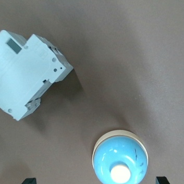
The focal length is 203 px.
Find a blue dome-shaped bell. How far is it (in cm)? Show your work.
Pixel: (120, 161)
Endpoints: (93, 162), (147, 162)
Size in pixels = 147 - 93 = 54 px
True size ≈ 5.8 cm
Distance from the camera = focal length * true size / size in pixels = 203 * 5.8 / 54 = 21.8 cm
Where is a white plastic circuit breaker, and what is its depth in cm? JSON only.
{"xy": [23, 74], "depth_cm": 18.9}
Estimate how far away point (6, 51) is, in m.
0.186
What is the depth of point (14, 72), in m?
0.189
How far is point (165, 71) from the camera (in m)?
0.218
